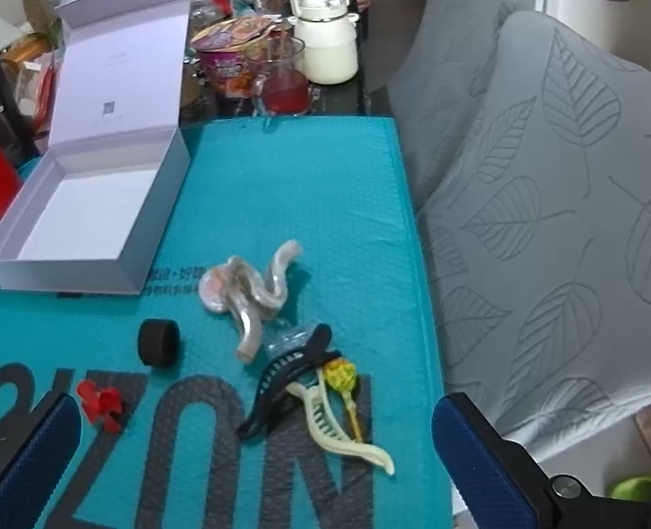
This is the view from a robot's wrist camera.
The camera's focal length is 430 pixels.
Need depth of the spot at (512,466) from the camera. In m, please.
~0.081 m.

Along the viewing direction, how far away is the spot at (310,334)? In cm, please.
~35.8 cm.

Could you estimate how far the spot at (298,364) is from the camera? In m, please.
~0.337 m.

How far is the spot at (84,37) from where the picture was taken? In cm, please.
~53.6 cm.

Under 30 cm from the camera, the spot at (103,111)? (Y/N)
N.

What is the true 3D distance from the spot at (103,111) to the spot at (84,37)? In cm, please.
~16.4 cm.

